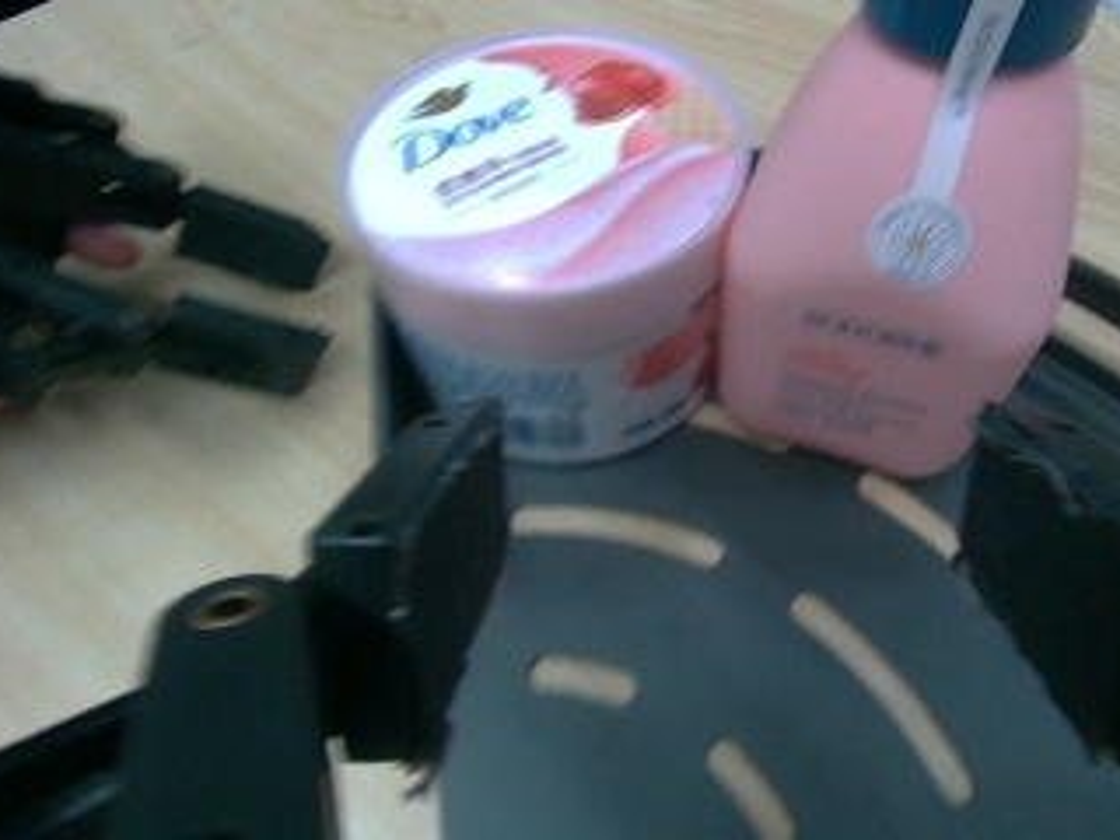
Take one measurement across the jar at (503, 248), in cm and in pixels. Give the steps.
Real size: about 7.4 cm
Edge pixels: (369, 248), (719, 248)
Size in pixels = 719 - 369 = 350 px
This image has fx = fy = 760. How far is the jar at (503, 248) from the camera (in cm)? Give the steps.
Distance = focal length * real size / size in pixels = 760 * 7.4 / 350 = 16.1 cm
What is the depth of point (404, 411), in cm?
19.0
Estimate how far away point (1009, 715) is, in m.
0.17
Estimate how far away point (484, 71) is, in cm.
19.2
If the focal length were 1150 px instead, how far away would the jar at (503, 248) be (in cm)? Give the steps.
Distance = focal length * real size / size in pixels = 1150 * 7.4 / 350 = 24.3 cm
